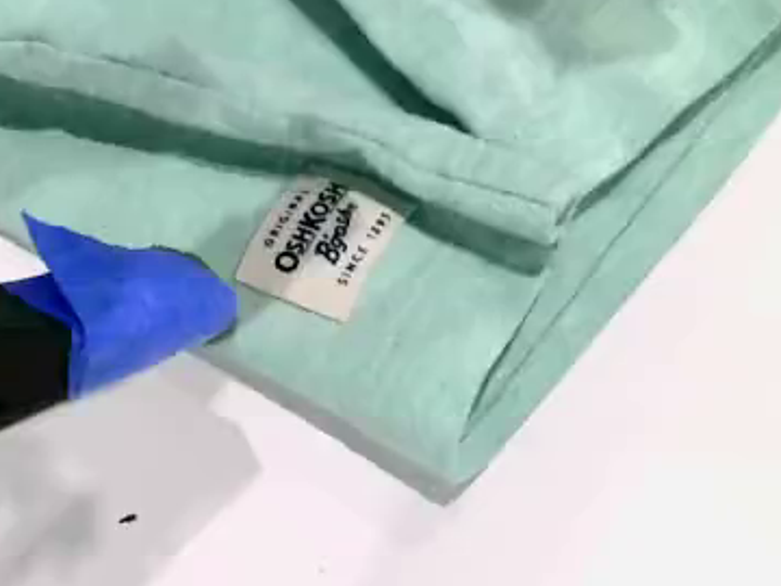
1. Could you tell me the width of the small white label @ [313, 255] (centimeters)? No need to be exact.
Roughly 2 centimeters.
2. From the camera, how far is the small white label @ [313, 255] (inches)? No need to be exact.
6 inches, roughly.
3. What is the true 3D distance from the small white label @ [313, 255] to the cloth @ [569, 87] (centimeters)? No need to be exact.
Around 5 centimeters, point to point.
